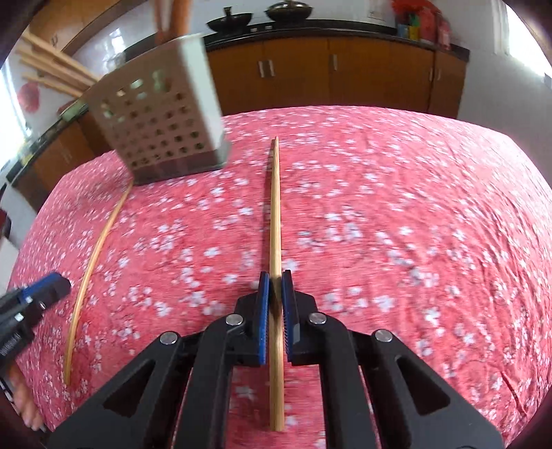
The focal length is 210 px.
<question>what depth is the spot at pixel 144,172 at
[A] 40.1 cm [B] 21.9 cm</question>
<answer>[B]</answer>
<question>How far into the scene is the spot at pixel 426,174, counting from the camera?
[A] 18.0 cm [B] 9.3 cm</question>
<answer>[A]</answer>
<question>Which is closer: the spot at pixel 353,95, the spot at pixel 206,258?
[A] the spot at pixel 206,258 [B] the spot at pixel 353,95</question>
<answer>[A]</answer>
<question>Need depth of the spot at pixel 308,387 from the camera.
[A] 36.1 cm [B] 9.0 cm [C] 18.0 cm</question>
<answer>[B]</answer>
<question>Straight-line distance, the spot at pixel 308,387 to the spot at pixel 353,95?
[A] 69.3 cm [B] 148.6 cm</question>
<answer>[B]</answer>
<question>Tell me if the spot at pixel 439,246 is nearer to the camera than 6.4 cm.
[A] Yes [B] No</question>
<answer>[B]</answer>
<question>Tell me if the spot at pixel 97,221 is nearer to the camera than 10 cm.
[A] Yes [B] No</question>
<answer>[B]</answer>
<question>Next, the distance between the spot at pixel 206,258 and the spot at pixel 426,174.
[A] 22.7 cm [B] 14.9 cm</question>
<answer>[A]</answer>
